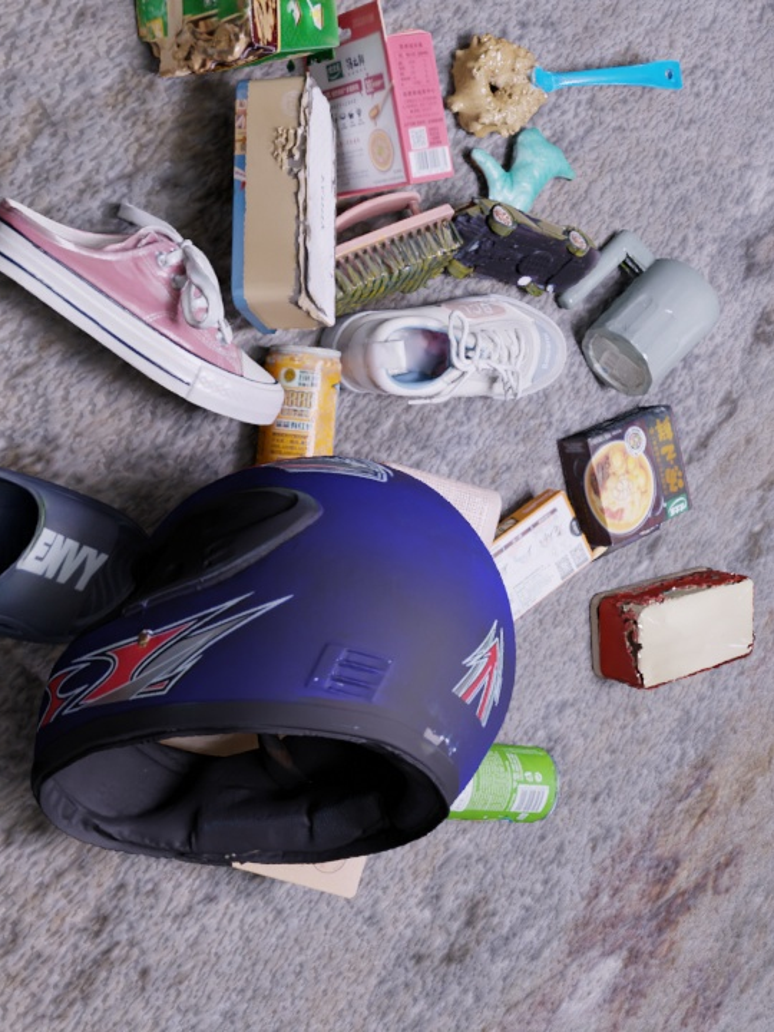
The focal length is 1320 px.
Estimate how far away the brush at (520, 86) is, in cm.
112.5
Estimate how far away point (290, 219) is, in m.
0.90
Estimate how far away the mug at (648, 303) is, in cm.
119.1
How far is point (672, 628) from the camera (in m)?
1.22
